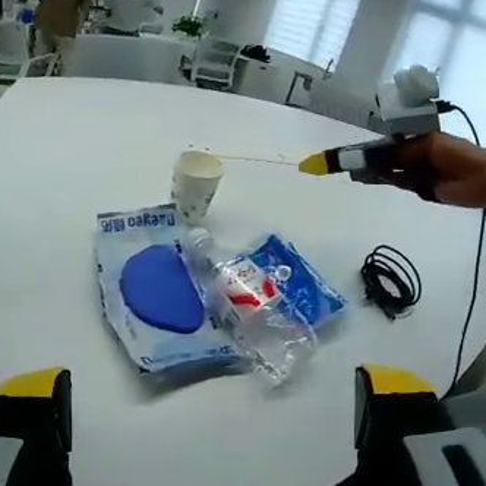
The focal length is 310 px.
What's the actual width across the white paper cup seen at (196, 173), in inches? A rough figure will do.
Somewhere near 2 in.
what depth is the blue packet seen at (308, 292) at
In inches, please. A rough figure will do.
13 in or so.
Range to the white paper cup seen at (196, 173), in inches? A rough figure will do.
15 in.
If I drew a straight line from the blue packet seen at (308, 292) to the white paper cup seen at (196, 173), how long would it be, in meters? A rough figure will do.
Straight line: 0.19 m.
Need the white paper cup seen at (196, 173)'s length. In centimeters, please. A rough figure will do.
Maybe 9 cm.
